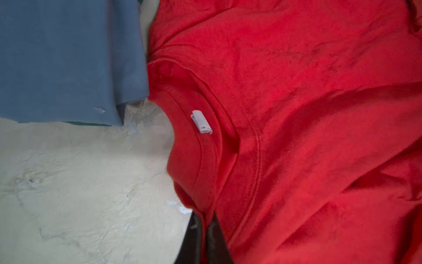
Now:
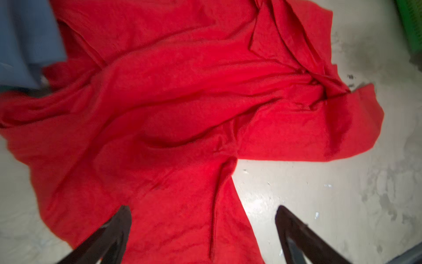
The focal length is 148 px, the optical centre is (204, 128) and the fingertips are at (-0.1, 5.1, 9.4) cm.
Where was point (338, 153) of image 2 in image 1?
out of view
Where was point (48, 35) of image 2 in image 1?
[136, 71]
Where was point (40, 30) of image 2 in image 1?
[130, 66]
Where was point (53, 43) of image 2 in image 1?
[141, 80]
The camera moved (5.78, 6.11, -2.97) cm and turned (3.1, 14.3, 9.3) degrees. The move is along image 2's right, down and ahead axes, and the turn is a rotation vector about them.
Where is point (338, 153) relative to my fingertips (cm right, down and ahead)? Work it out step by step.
Same point in image 1: out of view, so can't triangulate
Estimated depth ≈ 24.4 cm
Right of the camera ≈ 22.3 cm
Down from the camera ≈ 3.9 cm
From the fingertips = (right, down, depth) − fingertips = (22.3, 3.9, 24.4) − (-0.1, 5.1, 9.4) = (22.4, -1.2, 15.0) cm
Between the fingers? no
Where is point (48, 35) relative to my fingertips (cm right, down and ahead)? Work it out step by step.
Same point in image 1: (136, 71)
Lens distortion: small
Corrected for the turn = (136, 71) rotated by (-3.1, -14.3, -9.3) degrees = (77, 88)
Shift in y = 88 − 35 = 53 px
Pixels from centre = 88 − 128 = -40 px
Depth = (focal length × move down − pixels from centre × move ahead) ÷ shift = (148 × 6.11 − (-40) × (-2.97)) ÷ 53 = (904.28 − 118.8) ÷ 53 = 785.48 ÷ 53 = 14.8 cm
Right of the camera ≈ -15.7 cm
Down from the camera ≈ -8.7 cm
From the fingertips = (right, down, depth) − fingertips = (-15.7, -8.7, 14.8) − (-0.1, 5.1, 9.4) = (-15.6, -13.8, 5.4) cm
Between the fingers? no
